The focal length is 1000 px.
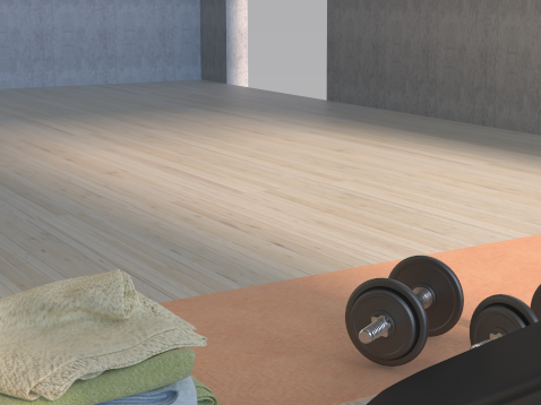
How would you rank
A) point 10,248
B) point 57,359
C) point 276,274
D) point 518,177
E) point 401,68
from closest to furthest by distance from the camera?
point 57,359, point 276,274, point 10,248, point 518,177, point 401,68

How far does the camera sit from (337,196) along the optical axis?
3611 mm

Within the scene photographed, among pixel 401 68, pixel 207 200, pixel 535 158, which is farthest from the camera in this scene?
pixel 401 68

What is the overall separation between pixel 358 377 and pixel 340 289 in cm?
58

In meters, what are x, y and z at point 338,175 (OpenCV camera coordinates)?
(0.28, -0.11, 4.01)

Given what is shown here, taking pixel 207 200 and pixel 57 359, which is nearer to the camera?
pixel 57 359

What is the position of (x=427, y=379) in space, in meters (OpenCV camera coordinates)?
(0.23, 0.25, 1.44)

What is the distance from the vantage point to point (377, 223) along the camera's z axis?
319cm

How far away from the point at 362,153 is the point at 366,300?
8.77ft

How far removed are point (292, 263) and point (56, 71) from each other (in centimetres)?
544

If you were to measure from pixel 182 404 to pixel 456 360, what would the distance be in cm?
46

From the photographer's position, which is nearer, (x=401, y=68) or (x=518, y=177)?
(x=518, y=177)

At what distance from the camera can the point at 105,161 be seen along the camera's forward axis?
4378mm

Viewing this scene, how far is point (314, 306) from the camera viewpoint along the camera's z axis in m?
2.35

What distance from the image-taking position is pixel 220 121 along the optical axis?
18.7 feet

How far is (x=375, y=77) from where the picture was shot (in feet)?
20.7

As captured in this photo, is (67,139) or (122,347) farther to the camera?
(67,139)

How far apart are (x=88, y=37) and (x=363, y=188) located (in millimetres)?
4624

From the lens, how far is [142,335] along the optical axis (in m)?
1.69

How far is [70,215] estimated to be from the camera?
131 inches

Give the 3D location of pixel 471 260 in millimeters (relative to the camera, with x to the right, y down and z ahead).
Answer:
(550, 160, 2727)

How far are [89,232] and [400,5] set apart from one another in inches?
135

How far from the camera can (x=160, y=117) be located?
19.3 feet
